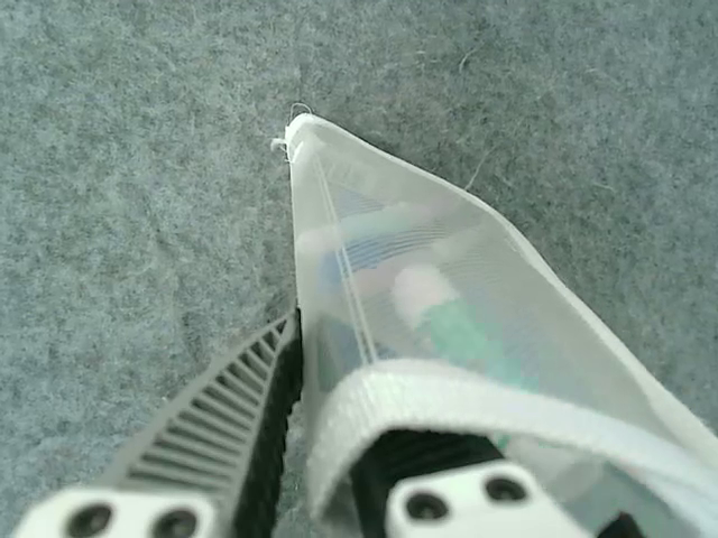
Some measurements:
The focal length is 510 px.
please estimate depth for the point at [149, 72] 24.4 centimeters
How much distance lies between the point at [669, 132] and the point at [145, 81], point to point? 31.3 centimeters
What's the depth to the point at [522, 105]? 29.7 centimeters
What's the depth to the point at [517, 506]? 6.8 centimeters
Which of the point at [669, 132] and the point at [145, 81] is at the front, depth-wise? The point at [145, 81]
